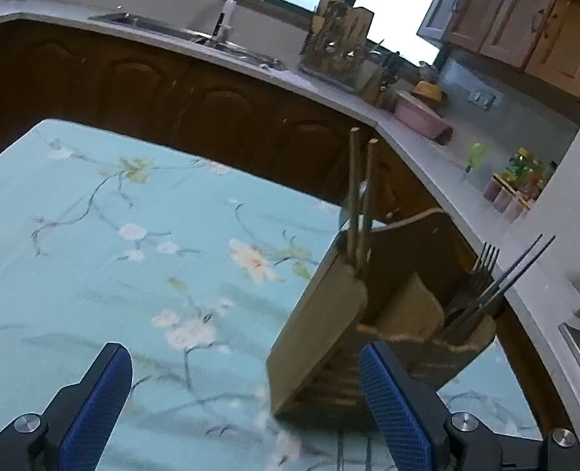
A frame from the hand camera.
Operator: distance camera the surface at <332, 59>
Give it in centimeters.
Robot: 156cm.
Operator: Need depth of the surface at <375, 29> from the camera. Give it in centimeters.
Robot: 181cm.
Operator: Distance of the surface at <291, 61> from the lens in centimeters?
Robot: 171cm.
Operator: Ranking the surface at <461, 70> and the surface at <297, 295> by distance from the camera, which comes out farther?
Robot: The surface at <461, 70>.
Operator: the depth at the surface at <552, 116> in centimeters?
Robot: 117cm.
